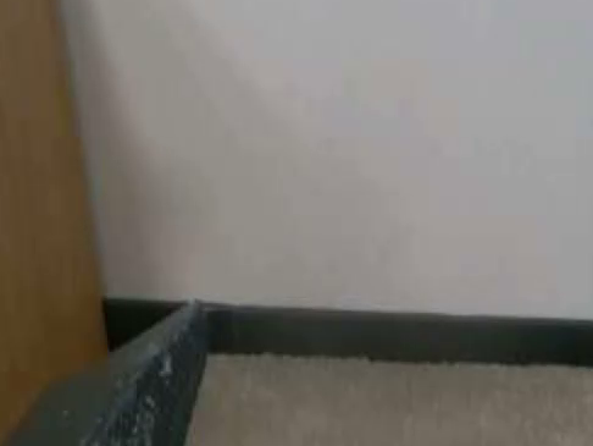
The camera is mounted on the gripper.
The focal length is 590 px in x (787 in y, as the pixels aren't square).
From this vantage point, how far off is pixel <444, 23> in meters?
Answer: 0.609 metres
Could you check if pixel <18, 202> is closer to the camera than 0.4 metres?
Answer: no
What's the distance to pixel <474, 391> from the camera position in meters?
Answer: 0.705 metres
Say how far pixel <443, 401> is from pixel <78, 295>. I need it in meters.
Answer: 0.431 metres
